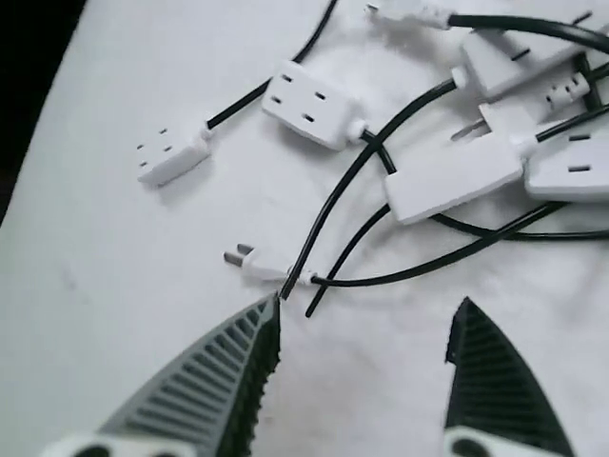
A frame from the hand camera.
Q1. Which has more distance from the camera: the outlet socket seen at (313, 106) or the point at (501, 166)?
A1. the outlet socket seen at (313, 106)

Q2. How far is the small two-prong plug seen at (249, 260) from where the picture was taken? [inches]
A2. approximately 9.0 inches

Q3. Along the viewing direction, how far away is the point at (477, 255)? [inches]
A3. approximately 7.4 inches

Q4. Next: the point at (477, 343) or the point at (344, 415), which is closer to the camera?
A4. the point at (477, 343)

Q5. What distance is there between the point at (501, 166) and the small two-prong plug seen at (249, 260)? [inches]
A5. approximately 5.1 inches

